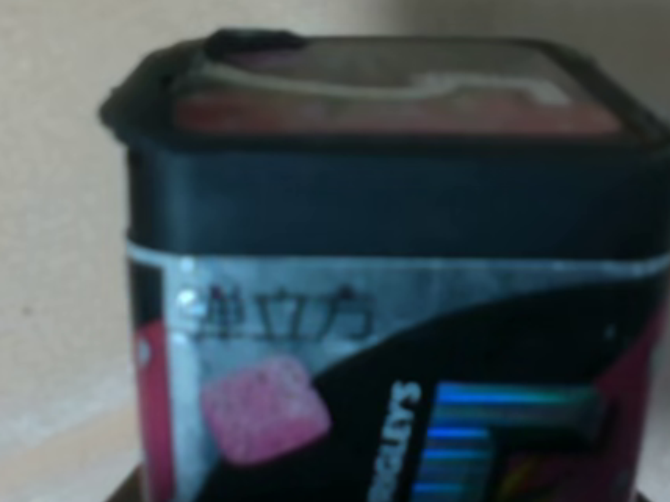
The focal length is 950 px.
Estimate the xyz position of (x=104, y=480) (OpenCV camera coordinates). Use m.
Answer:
(-0.044, 0.044, 0.181)

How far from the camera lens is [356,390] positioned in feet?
0.232

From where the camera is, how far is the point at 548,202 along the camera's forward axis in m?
0.066

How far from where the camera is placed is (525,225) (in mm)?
67

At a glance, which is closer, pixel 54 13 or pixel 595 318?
pixel 595 318

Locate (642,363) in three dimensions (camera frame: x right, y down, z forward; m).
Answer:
(0.023, 0.009, 0.072)

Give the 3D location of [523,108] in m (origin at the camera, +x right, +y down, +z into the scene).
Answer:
(0.015, -0.011, 0.075)

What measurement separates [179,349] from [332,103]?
2.3cm

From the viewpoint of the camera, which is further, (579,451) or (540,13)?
(540,13)

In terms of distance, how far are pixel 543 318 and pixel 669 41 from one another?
9.2cm

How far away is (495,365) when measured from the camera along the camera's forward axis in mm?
70

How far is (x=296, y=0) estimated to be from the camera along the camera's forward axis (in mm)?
147

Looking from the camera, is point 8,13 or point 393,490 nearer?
point 393,490

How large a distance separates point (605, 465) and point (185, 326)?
3.5cm

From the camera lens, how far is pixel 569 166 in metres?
0.066

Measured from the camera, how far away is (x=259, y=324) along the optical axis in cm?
6.9

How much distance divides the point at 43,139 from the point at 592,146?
113 mm

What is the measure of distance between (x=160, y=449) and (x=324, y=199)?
2.5 cm

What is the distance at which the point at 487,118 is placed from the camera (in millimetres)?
73

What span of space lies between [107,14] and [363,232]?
9.8 centimetres

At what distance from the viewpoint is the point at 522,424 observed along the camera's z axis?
0.073 meters
